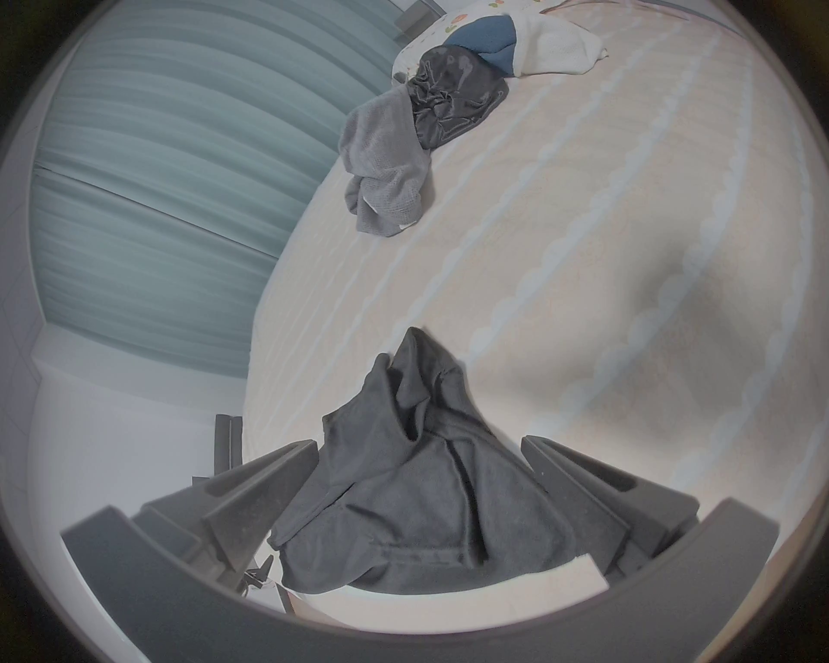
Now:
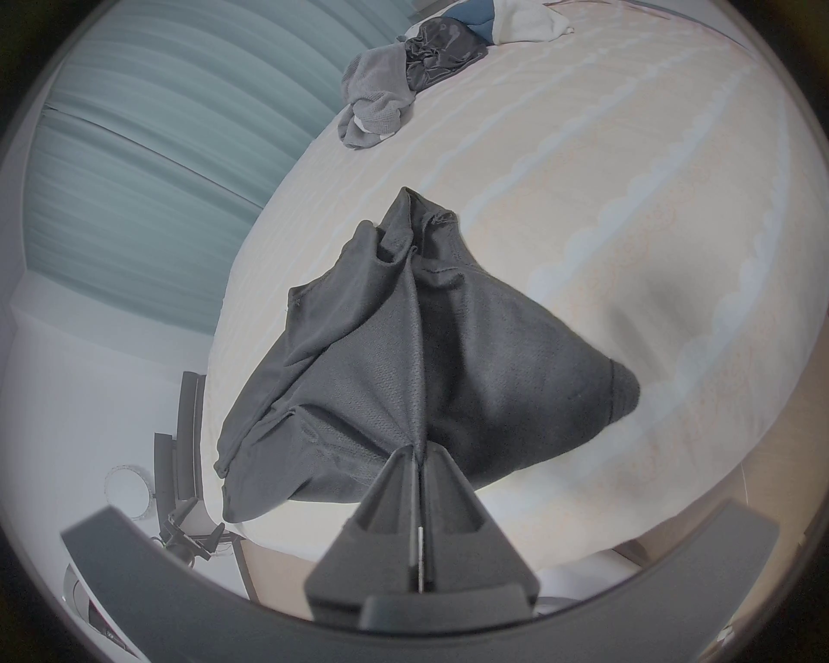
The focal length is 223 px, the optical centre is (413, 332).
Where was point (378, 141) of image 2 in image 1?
[397, 232]
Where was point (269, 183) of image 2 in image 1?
[280, 231]
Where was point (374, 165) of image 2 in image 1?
[400, 273]
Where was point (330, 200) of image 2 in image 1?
[354, 306]
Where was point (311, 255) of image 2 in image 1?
[345, 382]
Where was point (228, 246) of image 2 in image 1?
[247, 295]
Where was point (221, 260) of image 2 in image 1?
[242, 308]
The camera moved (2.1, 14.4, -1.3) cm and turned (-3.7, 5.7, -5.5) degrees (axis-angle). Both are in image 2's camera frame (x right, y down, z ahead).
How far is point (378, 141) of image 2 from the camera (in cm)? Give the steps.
In image 1: (397, 232)
Lens distortion: too large to triangulate
Estimated depth: about 28.0 cm
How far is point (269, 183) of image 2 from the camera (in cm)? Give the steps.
In image 1: (280, 231)
Lens distortion: too large to triangulate
Estimated depth: about 112.2 cm
